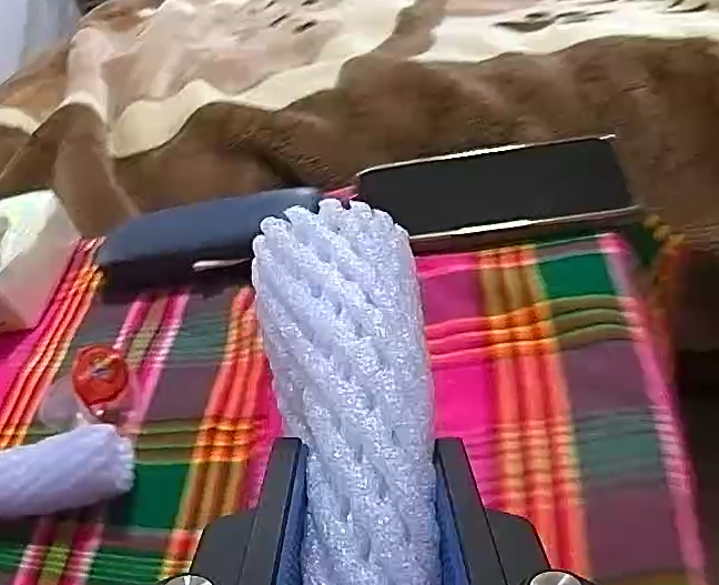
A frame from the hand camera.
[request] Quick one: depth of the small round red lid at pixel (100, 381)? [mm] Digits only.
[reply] 299
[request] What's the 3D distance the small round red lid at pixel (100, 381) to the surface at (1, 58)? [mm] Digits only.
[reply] 1987
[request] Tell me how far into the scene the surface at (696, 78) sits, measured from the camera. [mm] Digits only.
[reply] 507
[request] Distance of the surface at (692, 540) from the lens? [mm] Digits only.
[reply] 199
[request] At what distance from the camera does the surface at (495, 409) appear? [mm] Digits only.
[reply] 264
